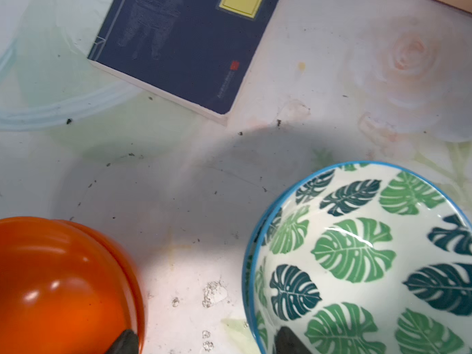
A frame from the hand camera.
how much distance between gripper fingers and the leaf-print bowl seen at <381, 272>
Answer in centimetres.
Answer: 13.0 cm
